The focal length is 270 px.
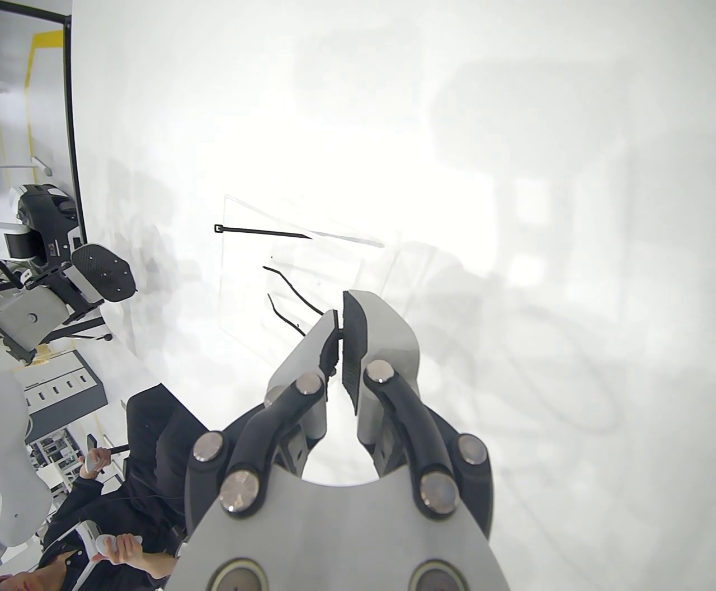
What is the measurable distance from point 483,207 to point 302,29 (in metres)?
0.14

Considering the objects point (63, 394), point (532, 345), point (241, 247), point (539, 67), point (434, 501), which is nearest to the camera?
point (434, 501)

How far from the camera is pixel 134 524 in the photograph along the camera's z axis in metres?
0.94

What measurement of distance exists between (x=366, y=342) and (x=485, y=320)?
8.2cm

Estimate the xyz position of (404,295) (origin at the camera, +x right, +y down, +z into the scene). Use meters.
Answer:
(0.033, 0.004, 0.160)

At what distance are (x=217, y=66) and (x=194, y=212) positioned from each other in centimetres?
11.4

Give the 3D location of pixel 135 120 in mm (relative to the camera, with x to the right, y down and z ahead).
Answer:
(-201, -160, 243)

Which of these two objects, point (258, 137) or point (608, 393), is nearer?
point (608, 393)

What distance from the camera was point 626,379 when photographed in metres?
0.12

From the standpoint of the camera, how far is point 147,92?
225 mm

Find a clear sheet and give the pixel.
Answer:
(246, 278)

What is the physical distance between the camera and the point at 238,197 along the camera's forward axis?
0.20 meters

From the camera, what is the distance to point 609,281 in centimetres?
10.9

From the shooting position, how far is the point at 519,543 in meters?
0.17

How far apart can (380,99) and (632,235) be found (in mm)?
129

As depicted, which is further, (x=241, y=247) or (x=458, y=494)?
(x=241, y=247)

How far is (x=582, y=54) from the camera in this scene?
0.09 m

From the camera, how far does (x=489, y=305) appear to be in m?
0.14
